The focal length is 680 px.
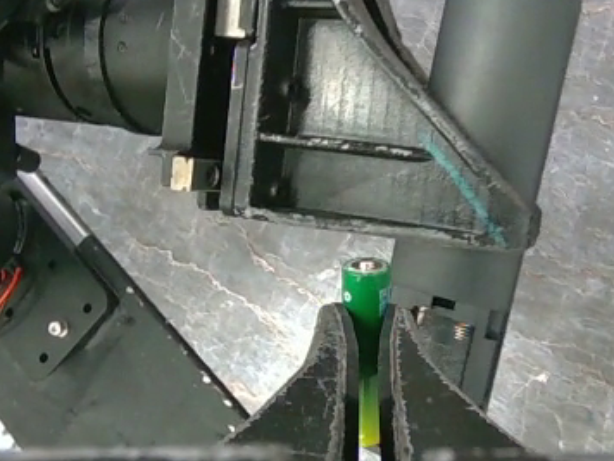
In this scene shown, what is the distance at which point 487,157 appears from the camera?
187mm

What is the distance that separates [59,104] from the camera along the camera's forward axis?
241 millimetres

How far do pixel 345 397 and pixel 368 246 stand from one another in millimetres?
277

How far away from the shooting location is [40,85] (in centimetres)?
23.6

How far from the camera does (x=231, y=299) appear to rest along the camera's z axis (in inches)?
15.48

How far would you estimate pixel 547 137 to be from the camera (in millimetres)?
187

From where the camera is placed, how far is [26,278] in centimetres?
43.3

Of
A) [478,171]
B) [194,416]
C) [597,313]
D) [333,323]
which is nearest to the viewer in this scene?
[333,323]

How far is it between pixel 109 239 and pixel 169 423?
121 mm

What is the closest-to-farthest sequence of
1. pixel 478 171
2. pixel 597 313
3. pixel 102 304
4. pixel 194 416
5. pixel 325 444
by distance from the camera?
pixel 325 444 → pixel 478 171 → pixel 597 313 → pixel 194 416 → pixel 102 304

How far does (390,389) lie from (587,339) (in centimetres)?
25.6

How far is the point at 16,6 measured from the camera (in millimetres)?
217

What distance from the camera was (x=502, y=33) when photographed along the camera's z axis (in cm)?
18.2

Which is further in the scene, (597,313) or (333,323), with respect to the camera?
(597,313)

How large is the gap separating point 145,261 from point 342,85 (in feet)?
0.836

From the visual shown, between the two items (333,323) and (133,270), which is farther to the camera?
(133,270)

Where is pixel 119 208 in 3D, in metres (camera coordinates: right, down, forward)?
(-0.115, -0.014, 0.435)

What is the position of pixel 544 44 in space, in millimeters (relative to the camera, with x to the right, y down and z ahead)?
(65, -51, 180)

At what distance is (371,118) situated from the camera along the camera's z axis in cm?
19.4

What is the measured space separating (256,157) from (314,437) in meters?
0.122

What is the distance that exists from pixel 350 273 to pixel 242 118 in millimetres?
70

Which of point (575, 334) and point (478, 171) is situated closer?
point (478, 171)

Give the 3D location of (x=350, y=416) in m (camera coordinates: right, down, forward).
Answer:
(0.006, 0.024, 0.088)
